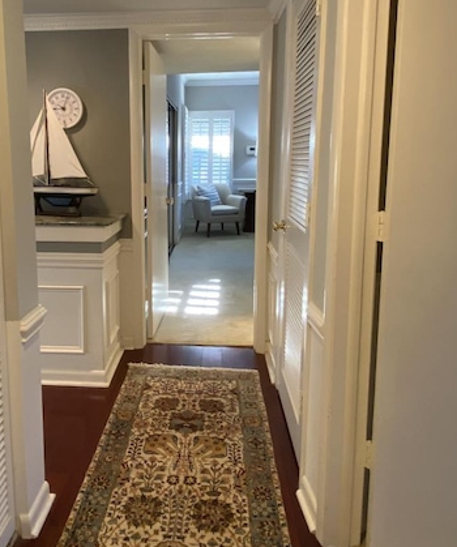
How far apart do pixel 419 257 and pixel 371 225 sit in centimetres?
17

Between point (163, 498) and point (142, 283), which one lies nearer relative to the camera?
point (163, 498)

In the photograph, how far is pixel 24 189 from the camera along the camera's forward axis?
1.75 meters

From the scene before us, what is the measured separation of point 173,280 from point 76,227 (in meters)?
2.92

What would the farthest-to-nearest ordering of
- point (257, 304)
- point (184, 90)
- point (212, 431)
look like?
point (184, 90) → point (257, 304) → point (212, 431)

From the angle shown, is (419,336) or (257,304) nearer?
(419,336)

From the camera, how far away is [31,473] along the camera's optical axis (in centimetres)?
187

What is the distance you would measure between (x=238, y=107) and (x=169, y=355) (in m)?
6.95

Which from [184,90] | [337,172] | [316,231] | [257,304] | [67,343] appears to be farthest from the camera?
[184,90]

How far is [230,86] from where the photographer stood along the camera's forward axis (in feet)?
31.1

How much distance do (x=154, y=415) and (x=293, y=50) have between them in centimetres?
198

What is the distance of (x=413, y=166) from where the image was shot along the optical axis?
162cm

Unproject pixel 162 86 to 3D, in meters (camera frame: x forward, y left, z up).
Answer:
(4.11, 0.53, 1.46)

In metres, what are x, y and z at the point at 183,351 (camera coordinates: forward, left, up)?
(3.73, 0.33, -0.56)

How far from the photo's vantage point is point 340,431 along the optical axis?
1.81 meters

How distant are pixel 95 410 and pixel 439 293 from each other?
1908 millimetres

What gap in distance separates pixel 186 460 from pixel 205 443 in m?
0.18

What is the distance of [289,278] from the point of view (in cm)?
279

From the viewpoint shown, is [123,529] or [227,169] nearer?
[123,529]

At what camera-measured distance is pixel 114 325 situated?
3474 millimetres

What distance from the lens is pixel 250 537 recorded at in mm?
1929

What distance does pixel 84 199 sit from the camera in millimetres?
3496

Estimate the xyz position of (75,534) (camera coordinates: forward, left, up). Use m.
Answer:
(1.87, 0.56, -0.95)
